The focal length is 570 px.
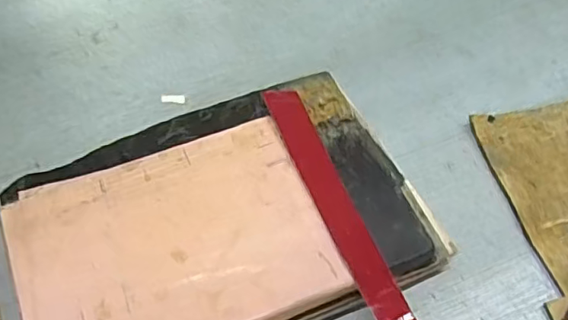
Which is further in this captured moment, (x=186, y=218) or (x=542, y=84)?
(x=542, y=84)

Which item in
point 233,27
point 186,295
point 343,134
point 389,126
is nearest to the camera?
point 186,295

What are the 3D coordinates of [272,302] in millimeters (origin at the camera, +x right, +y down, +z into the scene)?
(-7, 96, 385)

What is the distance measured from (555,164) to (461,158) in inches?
3.11

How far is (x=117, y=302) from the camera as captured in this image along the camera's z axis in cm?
39.2

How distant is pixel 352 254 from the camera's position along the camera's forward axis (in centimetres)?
40.2

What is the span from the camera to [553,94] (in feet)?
1.774

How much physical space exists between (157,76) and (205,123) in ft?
0.411

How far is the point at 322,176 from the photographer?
44.3 cm

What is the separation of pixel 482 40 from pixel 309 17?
0.183 m

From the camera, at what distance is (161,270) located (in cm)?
40.4

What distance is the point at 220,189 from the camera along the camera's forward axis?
44.1cm

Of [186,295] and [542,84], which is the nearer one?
[186,295]

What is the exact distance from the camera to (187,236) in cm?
41.8

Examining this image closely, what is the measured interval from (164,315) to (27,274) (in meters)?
0.108

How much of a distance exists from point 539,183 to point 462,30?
19.9cm

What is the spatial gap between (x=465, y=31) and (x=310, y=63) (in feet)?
0.554

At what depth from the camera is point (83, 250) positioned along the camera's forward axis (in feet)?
1.367

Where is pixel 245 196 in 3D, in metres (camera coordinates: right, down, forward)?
(-0.029, 0.028, 0.436)

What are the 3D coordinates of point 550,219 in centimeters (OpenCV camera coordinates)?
(21.5, 4.8, 45.1)

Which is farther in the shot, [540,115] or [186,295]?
[540,115]

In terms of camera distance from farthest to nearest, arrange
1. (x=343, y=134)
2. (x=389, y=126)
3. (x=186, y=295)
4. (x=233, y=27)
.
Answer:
(x=233, y=27)
(x=389, y=126)
(x=343, y=134)
(x=186, y=295)

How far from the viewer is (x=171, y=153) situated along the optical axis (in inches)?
18.51
